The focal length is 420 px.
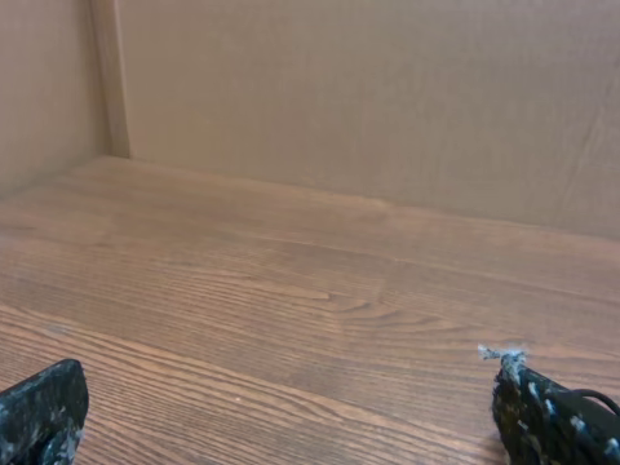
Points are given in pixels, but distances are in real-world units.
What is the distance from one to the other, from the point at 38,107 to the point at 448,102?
22.98 inches

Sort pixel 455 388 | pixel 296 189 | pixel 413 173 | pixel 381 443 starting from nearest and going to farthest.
pixel 381 443 < pixel 455 388 < pixel 413 173 < pixel 296 189

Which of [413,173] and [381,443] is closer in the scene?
[381,443]

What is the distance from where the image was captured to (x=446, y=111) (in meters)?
0.55

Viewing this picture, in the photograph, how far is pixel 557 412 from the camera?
74 mm

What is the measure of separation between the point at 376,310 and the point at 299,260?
10.9 centimetres

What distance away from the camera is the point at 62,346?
0.33 meters

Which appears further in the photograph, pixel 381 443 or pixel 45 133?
pixel 45 133

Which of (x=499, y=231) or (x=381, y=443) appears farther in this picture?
(x=499, y=231)

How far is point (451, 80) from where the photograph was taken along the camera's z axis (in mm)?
529

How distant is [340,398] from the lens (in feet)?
1.00

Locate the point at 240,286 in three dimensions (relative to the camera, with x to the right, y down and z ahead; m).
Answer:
(-0.069, 0.053, 0.413)

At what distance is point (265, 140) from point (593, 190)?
0.44 m

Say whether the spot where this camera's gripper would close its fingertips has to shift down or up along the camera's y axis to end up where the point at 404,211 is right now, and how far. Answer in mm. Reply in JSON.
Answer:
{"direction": "up", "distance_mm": 63}

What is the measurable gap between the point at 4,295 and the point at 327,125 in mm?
432

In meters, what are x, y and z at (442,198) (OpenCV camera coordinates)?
(0.185, -0.048, 0.597)

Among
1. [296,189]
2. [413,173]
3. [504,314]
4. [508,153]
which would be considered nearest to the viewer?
[504,314]

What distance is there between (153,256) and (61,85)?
0.38m

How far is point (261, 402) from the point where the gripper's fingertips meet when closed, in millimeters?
220

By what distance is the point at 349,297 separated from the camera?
41.0 centimetres

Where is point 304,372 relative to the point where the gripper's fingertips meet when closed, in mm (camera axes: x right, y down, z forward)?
(0, 74, 227)

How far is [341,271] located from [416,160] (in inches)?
8.88

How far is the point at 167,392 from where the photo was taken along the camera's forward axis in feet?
0.97

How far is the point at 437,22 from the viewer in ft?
1.66

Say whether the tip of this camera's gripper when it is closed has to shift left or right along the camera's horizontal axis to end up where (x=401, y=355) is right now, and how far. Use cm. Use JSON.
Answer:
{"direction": "right", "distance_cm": 7.9}

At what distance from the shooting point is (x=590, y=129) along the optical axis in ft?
1.69

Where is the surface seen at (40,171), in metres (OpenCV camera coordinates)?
(-0.415, -0.094, 0.626)
